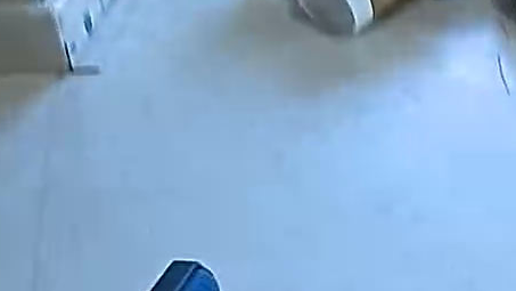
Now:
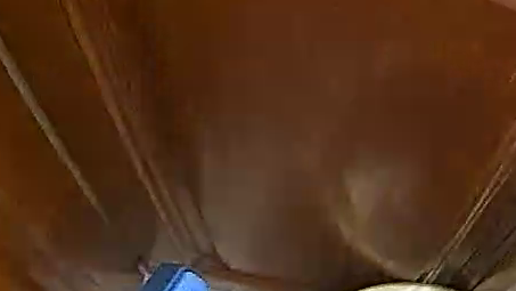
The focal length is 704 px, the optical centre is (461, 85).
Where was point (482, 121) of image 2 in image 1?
out of view
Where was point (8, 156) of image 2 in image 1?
out of view
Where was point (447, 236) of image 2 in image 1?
out of view
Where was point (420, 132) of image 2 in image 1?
out of view
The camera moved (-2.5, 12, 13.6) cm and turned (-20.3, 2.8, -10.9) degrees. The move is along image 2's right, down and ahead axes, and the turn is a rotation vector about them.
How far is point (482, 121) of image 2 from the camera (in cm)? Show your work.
Same point in image 1: out of view, so can't triangulate
Depth by eye ≈ 32.6 cm
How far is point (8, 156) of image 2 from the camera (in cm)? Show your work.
Same point in image 1: out of view, so can't triangulate
Depth by eye ≈ 33.1 cm
